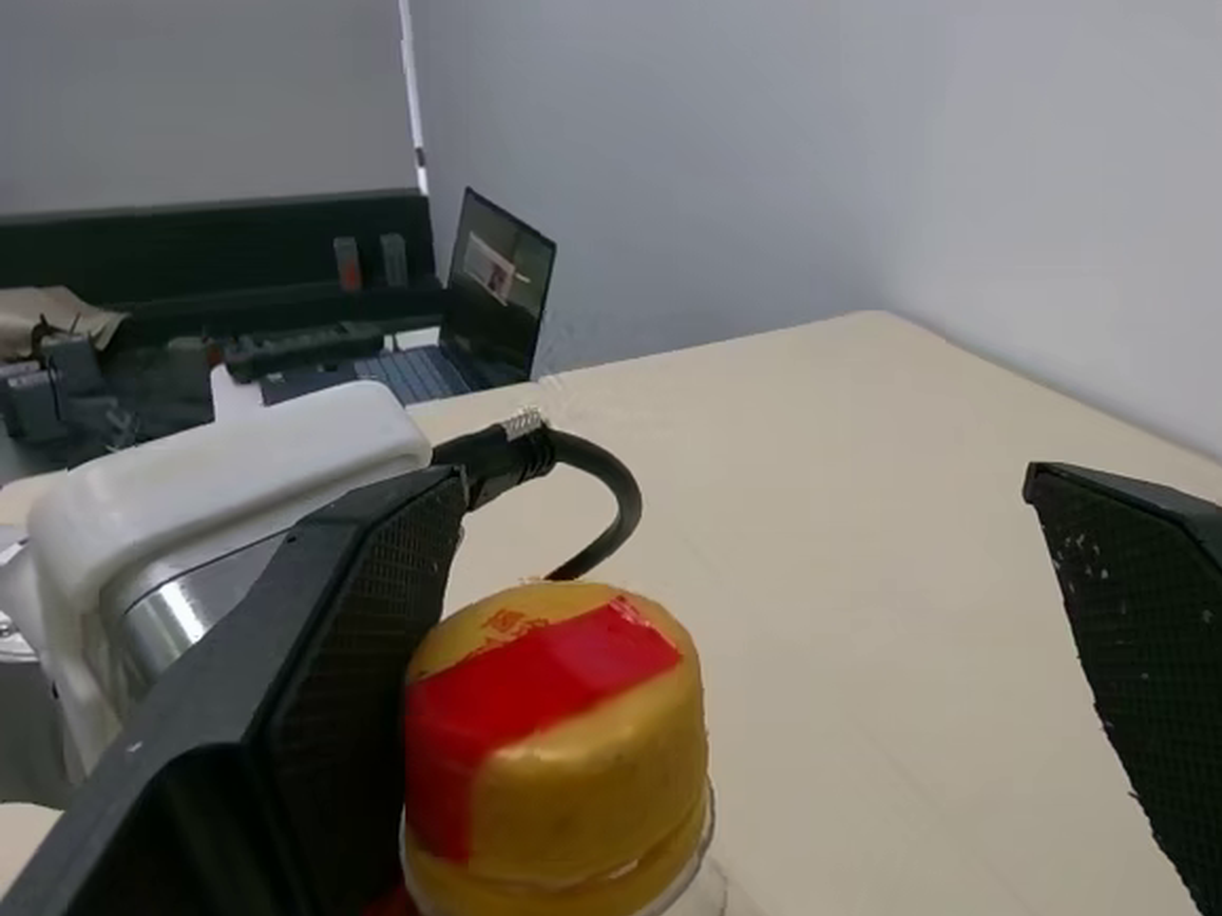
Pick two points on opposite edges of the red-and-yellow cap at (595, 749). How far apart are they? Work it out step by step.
Actual span ≈ 2.8 cm
Endpoints: (406, 749), (708, 749)
Span in pixels = 708 - 406 = 302 px
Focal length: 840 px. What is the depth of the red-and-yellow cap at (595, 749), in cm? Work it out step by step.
Distance from the camera = focal length × actual span / span in pixels = 840 × 2.8 / 302 = 7.8 cm
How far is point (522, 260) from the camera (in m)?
0.86
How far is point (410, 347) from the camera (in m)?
0.95
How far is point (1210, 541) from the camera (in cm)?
7.2
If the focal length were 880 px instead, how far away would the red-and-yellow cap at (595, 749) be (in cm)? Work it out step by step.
Distance from the camera = focal length × actual span / span in pixels = 880 × 2.8 / 302 = 8.2 cm
